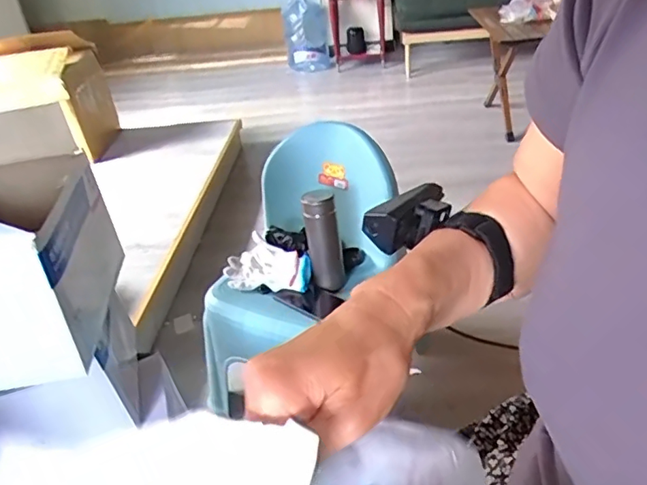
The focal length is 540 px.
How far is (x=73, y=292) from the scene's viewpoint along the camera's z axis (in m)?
0.779

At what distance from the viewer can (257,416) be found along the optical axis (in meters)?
0.262

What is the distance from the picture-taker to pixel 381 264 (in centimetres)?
109.9

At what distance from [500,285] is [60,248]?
0.427 metres

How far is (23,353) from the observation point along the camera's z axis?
56.1 cm

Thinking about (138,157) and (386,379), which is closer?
(386,379)

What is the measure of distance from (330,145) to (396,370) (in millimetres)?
827

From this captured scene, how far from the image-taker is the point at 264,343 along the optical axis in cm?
100.1

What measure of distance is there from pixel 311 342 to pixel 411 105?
2.578 metres

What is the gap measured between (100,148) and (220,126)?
50.9 centimetres

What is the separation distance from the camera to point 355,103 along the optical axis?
2.785m

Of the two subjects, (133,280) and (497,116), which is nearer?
(133,280)

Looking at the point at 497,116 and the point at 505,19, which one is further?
the point at 497,116

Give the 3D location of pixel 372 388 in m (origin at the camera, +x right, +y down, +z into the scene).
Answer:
(0.025, 0.073, 0.271)

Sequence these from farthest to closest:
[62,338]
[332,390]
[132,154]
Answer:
[132,154] → [62,338] → [332,390]

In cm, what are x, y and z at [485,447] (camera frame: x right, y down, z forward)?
(13.7, 17.4, 45.7)

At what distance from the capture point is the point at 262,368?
0.270 meters

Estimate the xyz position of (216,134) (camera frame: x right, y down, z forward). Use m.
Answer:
(-0.398, -0.400, 2.005)

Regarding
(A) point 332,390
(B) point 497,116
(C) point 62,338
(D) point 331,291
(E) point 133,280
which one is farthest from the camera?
(B) point 497,116

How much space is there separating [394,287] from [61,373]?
0.431 metres

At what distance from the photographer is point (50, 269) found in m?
0.516

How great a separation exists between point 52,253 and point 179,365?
0.889m

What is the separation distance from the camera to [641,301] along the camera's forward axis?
204 millimetres
